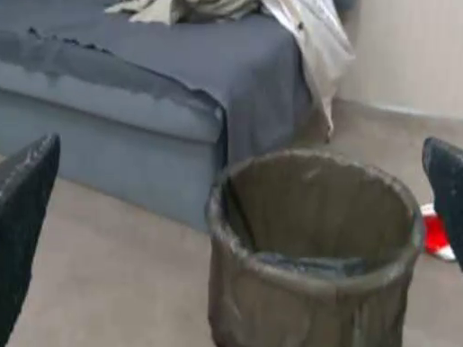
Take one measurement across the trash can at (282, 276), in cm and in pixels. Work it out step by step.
Real size: about 21.1 cm
Endpoints: (211, 264), (406, 299)
Size in pixels = sqrt((406 - 211)^2 + (299 - 264)^2) = 198 px
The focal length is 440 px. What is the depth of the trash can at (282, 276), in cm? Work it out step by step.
Distance = focal length * real size / size in pixels = 440 * 21.1 / 198 = 46.9 cm
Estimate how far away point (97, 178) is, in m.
1.10
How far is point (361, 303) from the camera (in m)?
0.44
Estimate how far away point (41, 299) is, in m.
0.82
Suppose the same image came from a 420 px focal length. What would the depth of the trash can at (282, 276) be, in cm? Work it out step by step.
Distance = focal length * real size / size in pixels = 420 * 21.1 / 198 = 44.8 cm
